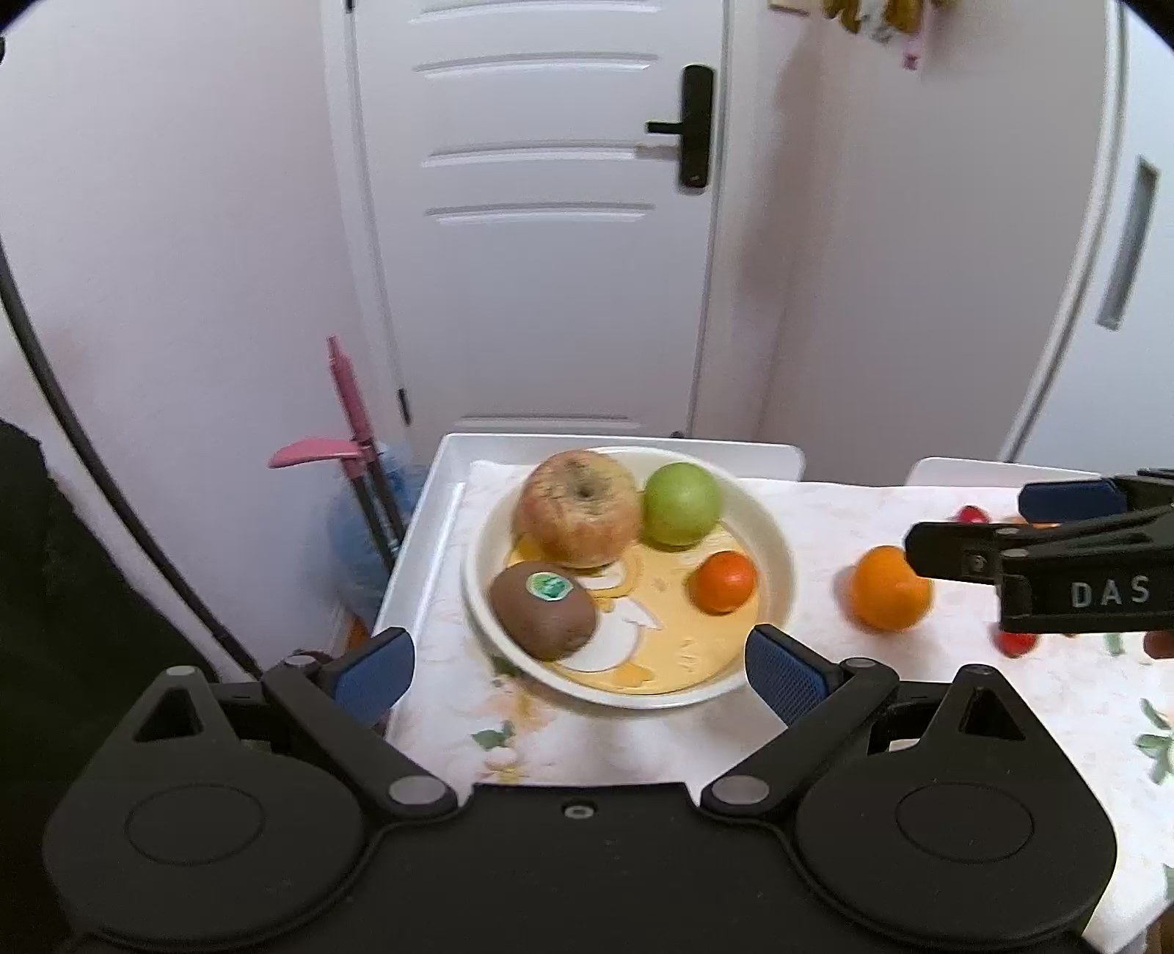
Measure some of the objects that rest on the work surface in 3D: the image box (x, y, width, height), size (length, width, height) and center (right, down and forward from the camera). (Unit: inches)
orange fruit: [688, 550, 68, 64], [1.3, 1.2, 1.3], [3.1, 2.6, 12.1] in

